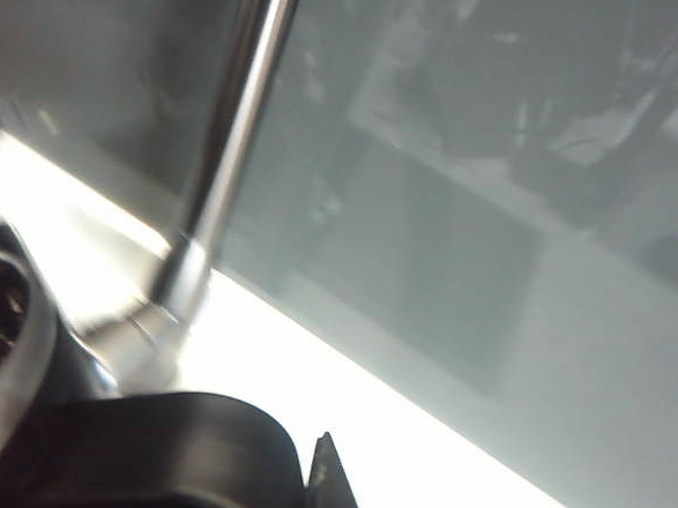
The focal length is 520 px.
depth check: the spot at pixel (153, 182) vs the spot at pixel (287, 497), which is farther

spot at pixel (153, 182)

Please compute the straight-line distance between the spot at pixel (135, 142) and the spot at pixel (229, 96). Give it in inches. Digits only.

6.5

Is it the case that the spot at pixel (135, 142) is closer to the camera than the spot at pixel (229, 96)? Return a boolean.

False

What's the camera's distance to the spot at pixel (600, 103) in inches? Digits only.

10.3

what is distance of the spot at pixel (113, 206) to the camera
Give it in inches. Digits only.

16.7

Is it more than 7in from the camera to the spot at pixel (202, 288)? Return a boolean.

True

